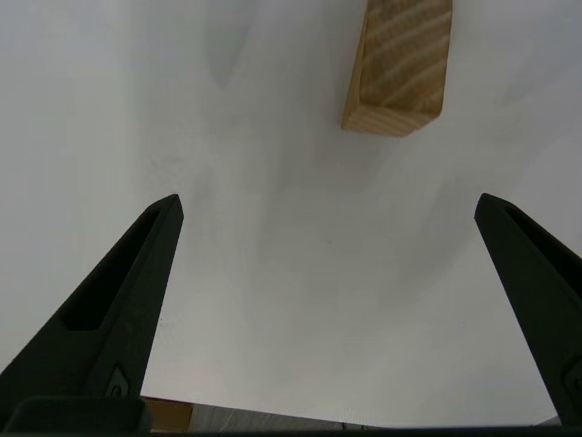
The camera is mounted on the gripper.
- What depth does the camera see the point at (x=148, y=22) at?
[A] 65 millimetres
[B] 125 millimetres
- B
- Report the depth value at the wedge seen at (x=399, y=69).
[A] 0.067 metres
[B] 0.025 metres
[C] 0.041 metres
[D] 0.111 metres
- D
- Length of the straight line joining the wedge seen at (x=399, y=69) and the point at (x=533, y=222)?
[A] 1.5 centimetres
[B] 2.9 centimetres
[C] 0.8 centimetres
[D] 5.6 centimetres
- D
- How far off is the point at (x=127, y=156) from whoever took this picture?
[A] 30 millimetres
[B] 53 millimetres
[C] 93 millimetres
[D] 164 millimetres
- D
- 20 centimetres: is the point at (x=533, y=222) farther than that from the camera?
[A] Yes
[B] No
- B
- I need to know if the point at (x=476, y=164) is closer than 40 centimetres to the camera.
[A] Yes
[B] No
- A
